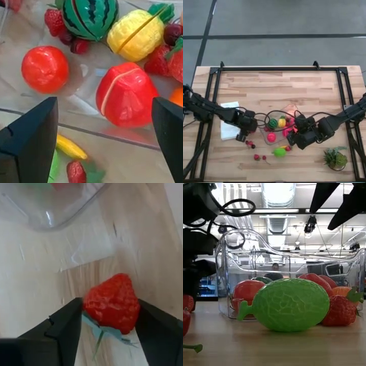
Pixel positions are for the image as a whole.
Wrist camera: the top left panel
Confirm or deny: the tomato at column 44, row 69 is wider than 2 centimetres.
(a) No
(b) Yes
(b)
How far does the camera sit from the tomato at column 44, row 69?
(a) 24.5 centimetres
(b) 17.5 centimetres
(a)
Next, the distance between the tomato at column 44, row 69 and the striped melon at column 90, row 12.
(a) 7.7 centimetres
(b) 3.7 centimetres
(a)
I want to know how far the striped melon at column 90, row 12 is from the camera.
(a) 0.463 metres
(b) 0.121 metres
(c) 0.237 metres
(c)
